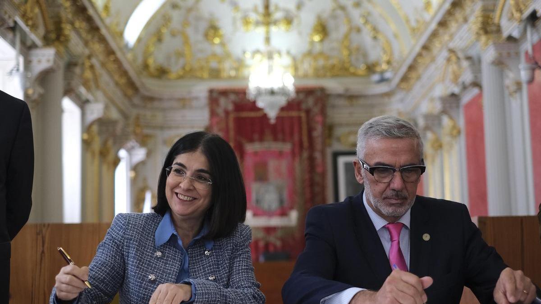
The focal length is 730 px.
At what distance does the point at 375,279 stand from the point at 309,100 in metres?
12.2

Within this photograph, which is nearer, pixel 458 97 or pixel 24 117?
pixel 24 117

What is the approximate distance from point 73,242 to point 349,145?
1172 centimetres

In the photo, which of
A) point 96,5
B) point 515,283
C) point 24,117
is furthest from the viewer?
point 96,5

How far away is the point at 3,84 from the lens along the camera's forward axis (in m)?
7.82

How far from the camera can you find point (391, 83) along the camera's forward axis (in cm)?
1474

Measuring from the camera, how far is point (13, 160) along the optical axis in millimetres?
3012

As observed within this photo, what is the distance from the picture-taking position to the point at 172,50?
1531cm

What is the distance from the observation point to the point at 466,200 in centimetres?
1088

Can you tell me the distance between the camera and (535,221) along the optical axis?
4051 millimetres

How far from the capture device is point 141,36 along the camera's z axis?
14.6 m

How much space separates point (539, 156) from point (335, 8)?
8276 millimetres

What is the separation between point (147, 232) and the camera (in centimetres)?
289

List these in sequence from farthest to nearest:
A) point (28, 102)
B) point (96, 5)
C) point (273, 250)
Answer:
point (273, 250) > point (96, 5) > point (28, 102)

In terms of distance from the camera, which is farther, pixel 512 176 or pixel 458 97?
pixel 458 97

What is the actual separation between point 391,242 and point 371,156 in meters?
0.38

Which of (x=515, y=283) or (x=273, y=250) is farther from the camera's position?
(x=273, y=250)

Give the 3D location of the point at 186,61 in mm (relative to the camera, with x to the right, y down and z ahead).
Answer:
(-1767, -1904, 15336)

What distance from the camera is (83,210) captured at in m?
10.8

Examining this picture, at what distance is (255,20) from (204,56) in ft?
4.30

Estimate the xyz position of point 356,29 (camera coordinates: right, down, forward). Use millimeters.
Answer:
(1798, -2577, 15281)

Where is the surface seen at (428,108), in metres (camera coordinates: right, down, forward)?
(2.74, -0.76, 12.64)

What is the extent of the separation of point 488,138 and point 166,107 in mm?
8264
